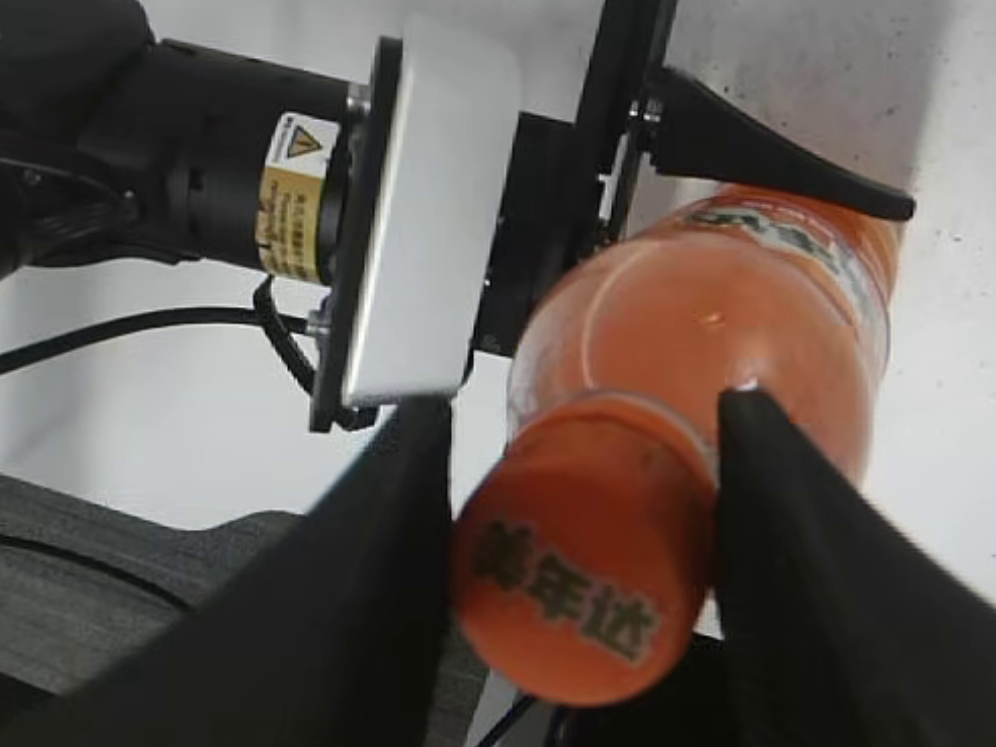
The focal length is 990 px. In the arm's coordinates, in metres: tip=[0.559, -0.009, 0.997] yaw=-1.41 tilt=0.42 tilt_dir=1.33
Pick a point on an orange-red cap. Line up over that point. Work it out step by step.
Orange-red cap: at (582, 569)
Going straight down, the gripper lands at: (589, 465)
Error right in the picture: about 0.005 m
Error up in the picture: about -0.005 m
Picture right, in the arm's axes = (cos(yaw), sin(yaw)) = (cos(-1.41), sin(-1.41)) = (0.160, -0.987)
Picture up, in the arm's axes = (-sin(yaw), cos(yaw)) = (0.987, 0.160)
Move = error right * picture right + error up * picture up = 0.005 * (0.160, -0.987) + (-0.005) * (0.987, 0.160) = (-0.004, -0.006) m
New position = tip + move = (0.559, -0.009) + (-0.004, -0.006) = (0.555, -0.015) m
Distance to move = sqrt((-0.004)^2 + (-0.006)^2) = 0.007 m
Lined up to begin with (within 0.02 m)? 0.007 < 0.02, so yes
